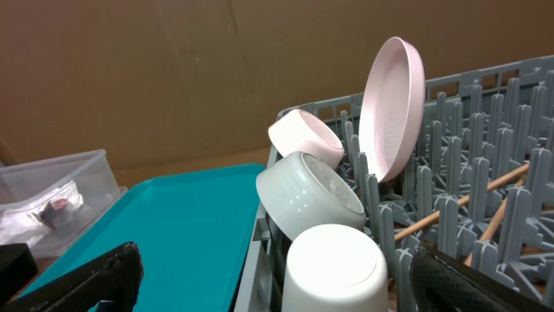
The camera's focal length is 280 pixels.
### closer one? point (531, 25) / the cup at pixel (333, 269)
The cup at pixel (333, 269)

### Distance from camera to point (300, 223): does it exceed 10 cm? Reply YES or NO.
YES

